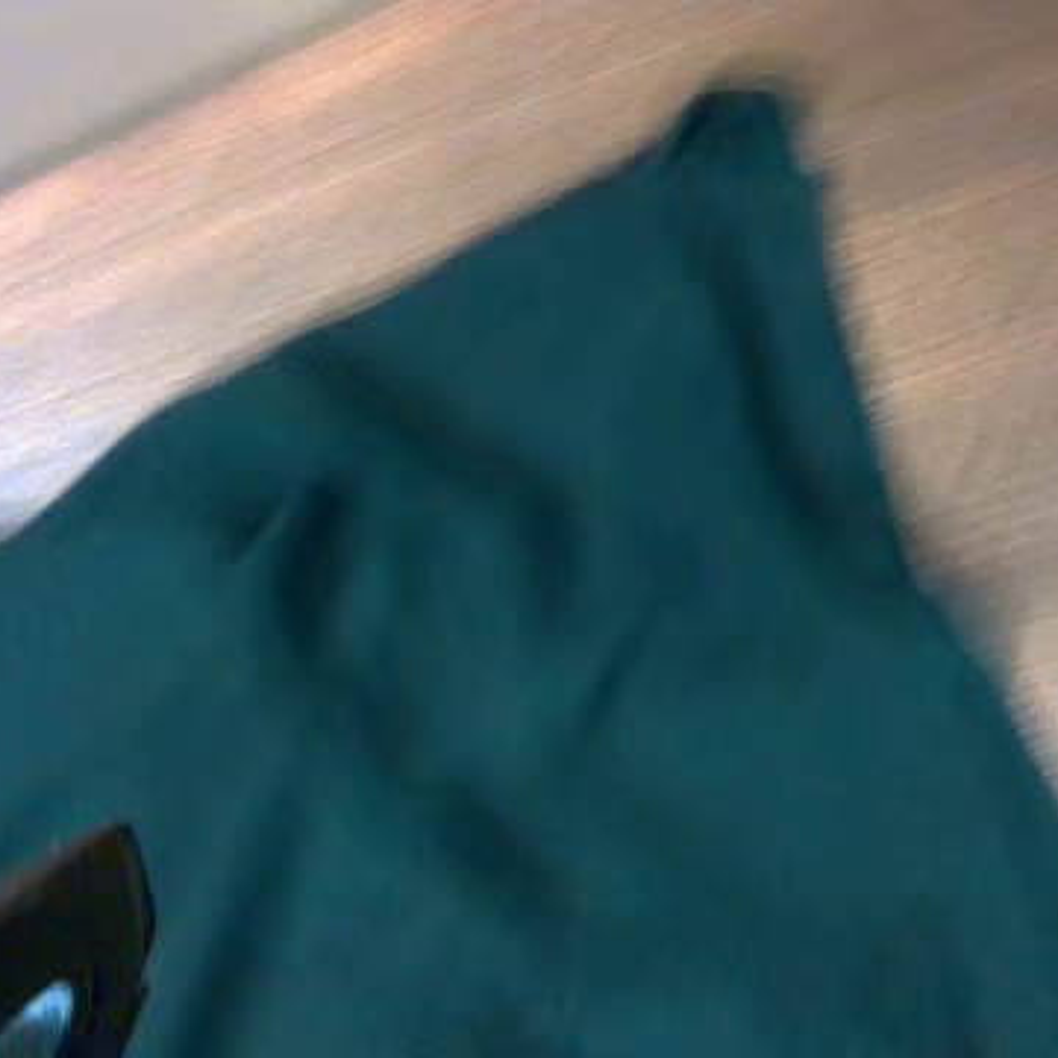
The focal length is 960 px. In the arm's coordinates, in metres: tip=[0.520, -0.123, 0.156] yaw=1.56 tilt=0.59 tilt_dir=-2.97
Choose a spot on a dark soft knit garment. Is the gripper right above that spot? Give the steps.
Dark soft knit garment: at (495, 665)
Spot straight below the gripper: (703, 749)
Offset right in the image ≈ -0.059 m
Offset up in the image ≈ 0.021 m
Image right, in the arm's axes = (cos(yaw), sin(yaw)) = (cos(1.56), sin(1.56)) = (0.011, 1.000)
Image up, in the arm's axes = (-sin(yaw), cos(yaw)) = (-1.000, 0.011)
Move = offset right · image right + offset up · image up = -0.059 · (0.011, 1.000) + 0.021 · (-1.000, 0.011) = (-0.022, -0.059) m
Target = tip + move = (0.520, -0.123) + (-0.022, -0.059) = (0.498, -0.182) m
Distance to move = √((-0.022)² + (-0.059)²) = 0.063 m
Lined up (within 0.02 m)? 0.063 ≥ 0.02, so no
